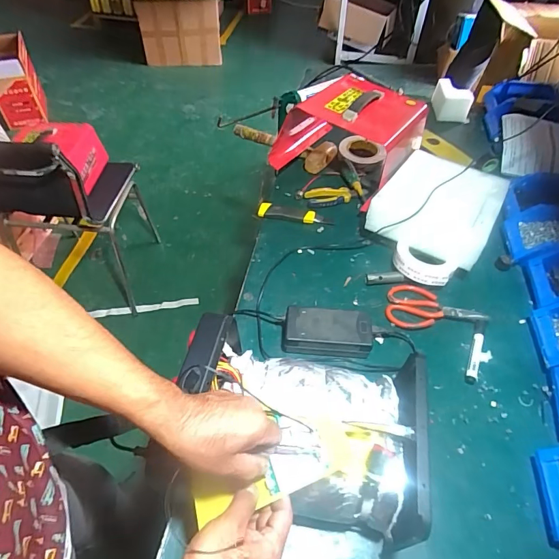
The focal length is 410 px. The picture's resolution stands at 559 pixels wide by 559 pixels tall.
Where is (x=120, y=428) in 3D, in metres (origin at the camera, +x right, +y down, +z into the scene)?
(-0.223, 0.209, 0.574)

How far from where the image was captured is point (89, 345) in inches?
13.83

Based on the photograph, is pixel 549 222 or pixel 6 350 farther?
pixel 549 222

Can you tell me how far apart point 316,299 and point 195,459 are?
0.446m

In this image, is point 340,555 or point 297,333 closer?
point 340,555

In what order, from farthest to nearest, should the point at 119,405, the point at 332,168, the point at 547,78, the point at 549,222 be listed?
the point at 547,78 > the point at 332,168 > the point at 549,222 > the point at 119,405

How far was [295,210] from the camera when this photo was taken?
92.9 cm

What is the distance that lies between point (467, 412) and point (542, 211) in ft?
1.641

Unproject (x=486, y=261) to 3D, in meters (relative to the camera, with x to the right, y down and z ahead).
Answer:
(0.433, -0.038, 0.859)

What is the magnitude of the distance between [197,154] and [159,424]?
2.029 metres

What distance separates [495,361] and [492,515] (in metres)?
0.247

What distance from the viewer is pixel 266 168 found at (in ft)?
7.652

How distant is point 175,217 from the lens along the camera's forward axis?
6.626 ft

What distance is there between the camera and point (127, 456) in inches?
49.60

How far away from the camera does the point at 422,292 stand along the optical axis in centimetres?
80.4

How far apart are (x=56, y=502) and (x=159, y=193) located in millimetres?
1887

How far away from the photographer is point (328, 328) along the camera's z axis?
0.696 m

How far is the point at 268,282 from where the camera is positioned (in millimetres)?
816

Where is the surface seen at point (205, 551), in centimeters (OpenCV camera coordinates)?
(-6.8, 24.9, 37.4)

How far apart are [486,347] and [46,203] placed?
1283 millimetres

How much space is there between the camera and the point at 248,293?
79.9 cm

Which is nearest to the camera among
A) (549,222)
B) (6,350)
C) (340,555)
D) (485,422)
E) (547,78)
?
(6,350)

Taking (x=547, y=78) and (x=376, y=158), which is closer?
(x=376, y=158)
